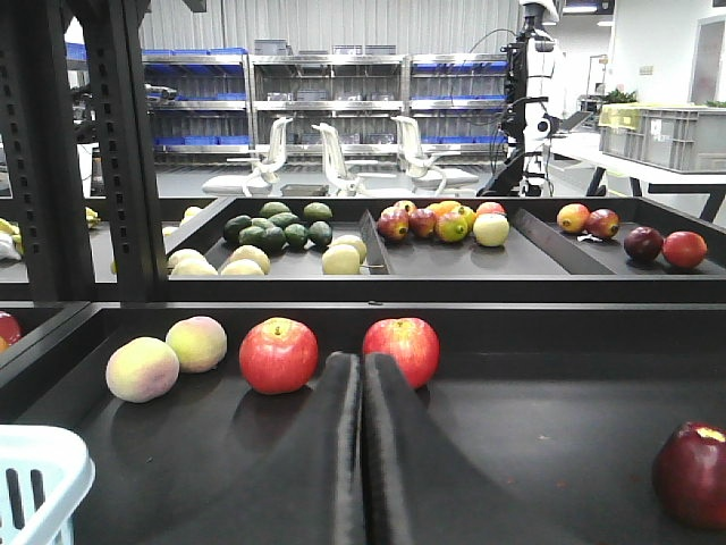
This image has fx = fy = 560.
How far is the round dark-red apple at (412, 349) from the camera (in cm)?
70.0
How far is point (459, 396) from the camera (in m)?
0.70
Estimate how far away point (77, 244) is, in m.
0.87
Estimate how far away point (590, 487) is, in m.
0.54
